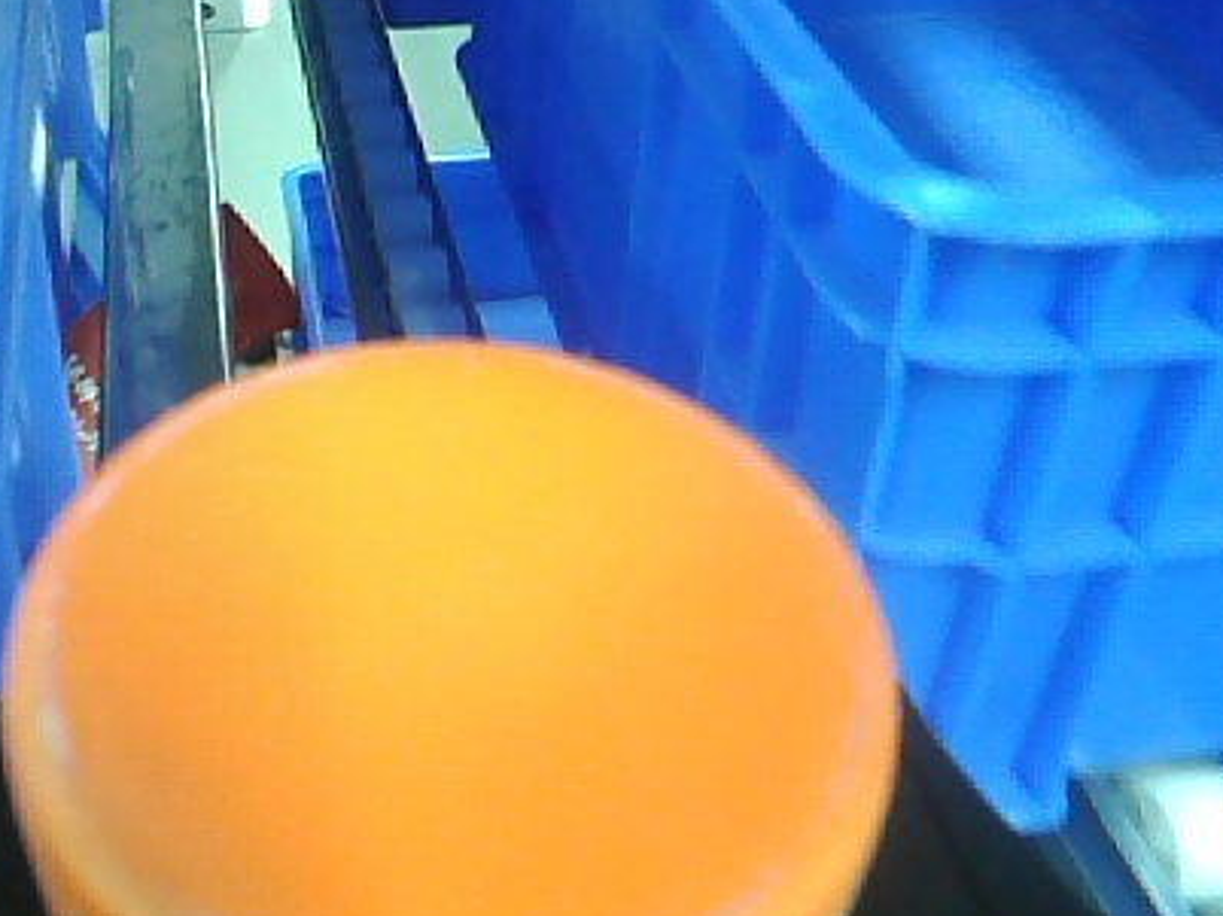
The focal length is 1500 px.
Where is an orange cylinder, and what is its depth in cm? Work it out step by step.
Pixel: (451, 671)
Opposite edges: (4, 747), (898, 747)
Apparent span = 898 - 4 = 894 px
True span ≈ 4.6 cm
Distance from the camera = focal length × true span / apparent span = 1500 × 4.6 / 894 = 7.7 cm
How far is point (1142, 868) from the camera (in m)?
0.330
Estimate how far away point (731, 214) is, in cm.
30.5
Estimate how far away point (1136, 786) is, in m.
0.338
